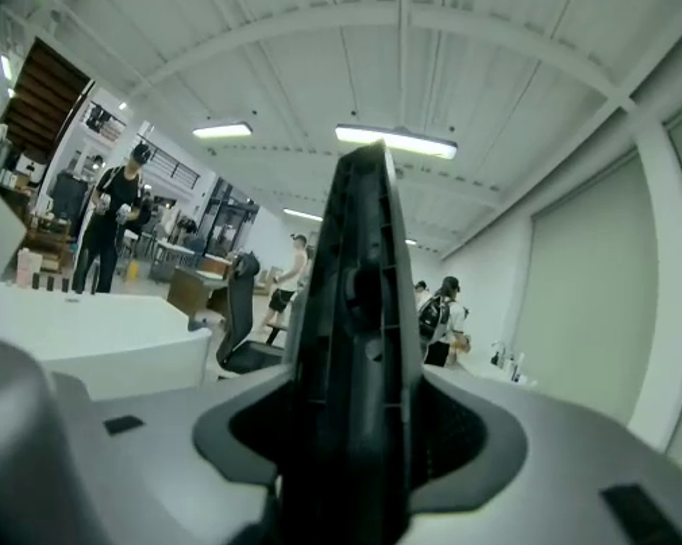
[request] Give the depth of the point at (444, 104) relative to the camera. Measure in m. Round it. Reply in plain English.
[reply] The camera is separated from the point at (444, 104) by 1.34 meters.
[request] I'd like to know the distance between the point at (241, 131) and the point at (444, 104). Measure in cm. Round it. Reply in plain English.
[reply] A straight line from the point at (241, 131) to the point at (444, 104) would be 236 centimeters long.
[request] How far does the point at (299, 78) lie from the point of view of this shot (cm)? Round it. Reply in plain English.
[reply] The point at (299, 78) appears at a camera distance of 152 centimeters.
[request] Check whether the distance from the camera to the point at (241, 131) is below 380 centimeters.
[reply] yes
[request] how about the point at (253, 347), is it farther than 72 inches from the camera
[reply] no
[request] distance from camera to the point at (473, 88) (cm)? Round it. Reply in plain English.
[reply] From where the picture was taken, the point at (473, 88) is about 106 centimeters away.
